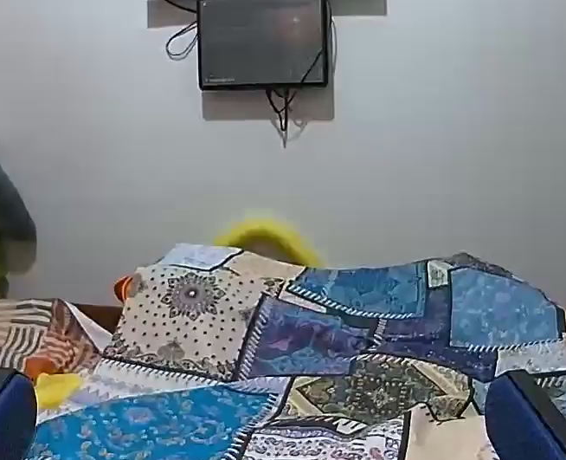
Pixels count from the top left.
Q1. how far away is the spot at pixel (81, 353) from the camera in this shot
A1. 1.17 meters

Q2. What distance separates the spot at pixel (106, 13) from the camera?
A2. 1.66 meters

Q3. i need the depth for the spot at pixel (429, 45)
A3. 1.54 meters

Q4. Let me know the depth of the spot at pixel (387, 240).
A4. 1.72 meters

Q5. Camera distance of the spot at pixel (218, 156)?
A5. 1.73 meters

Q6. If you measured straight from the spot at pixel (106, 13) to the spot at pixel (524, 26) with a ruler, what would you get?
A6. 1.38 meters

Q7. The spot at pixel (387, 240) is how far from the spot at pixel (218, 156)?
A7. 0.61 meters

